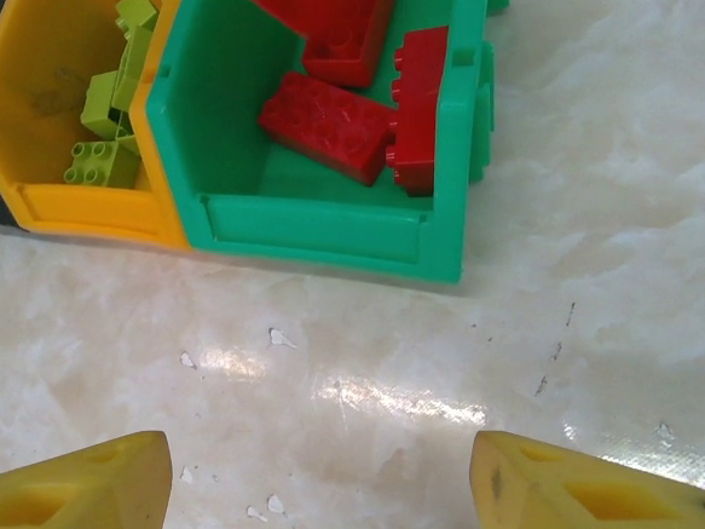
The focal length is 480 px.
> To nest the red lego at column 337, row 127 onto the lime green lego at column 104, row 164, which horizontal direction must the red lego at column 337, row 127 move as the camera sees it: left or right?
left
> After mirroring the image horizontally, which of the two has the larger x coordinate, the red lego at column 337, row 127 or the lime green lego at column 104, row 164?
the lime green lego
